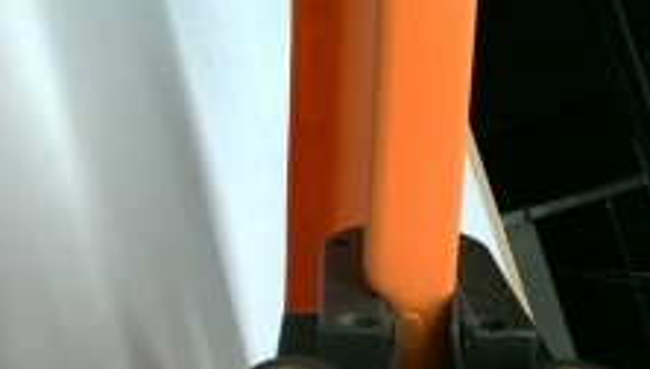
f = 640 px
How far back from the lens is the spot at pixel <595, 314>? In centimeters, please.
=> It's about 159.8 centimeters away.
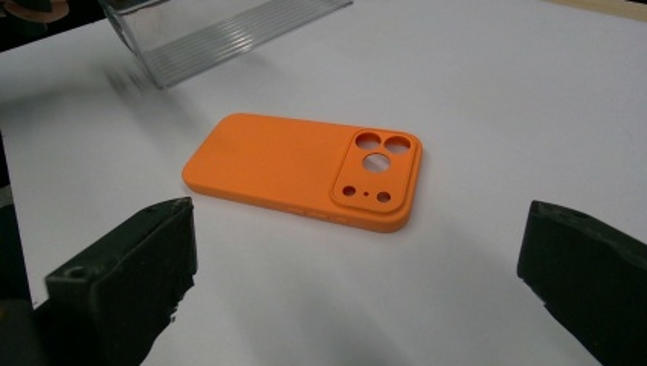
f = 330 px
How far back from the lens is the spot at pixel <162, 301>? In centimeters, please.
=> It's about 6.8 centimeters away.
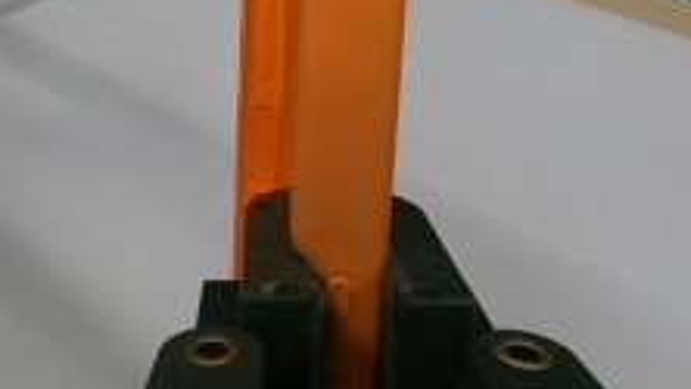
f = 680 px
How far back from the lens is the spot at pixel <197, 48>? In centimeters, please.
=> It's about 30.7 centimeters away.
